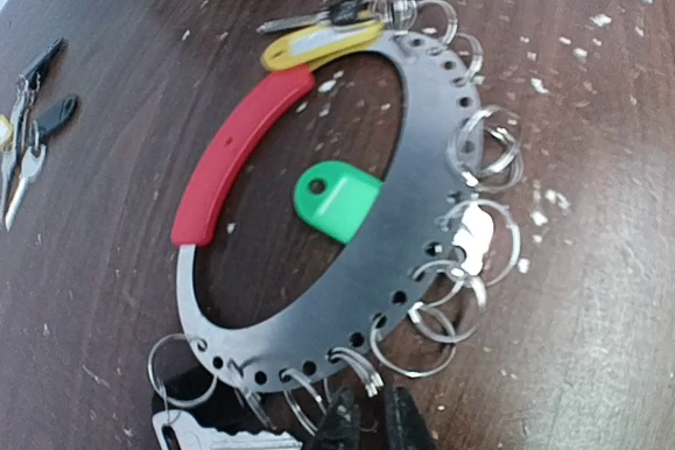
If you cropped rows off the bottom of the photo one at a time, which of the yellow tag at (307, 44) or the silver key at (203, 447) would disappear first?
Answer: the silver key
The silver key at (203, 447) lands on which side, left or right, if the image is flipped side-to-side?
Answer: right
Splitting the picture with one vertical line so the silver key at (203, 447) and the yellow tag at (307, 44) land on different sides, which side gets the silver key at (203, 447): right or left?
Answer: left
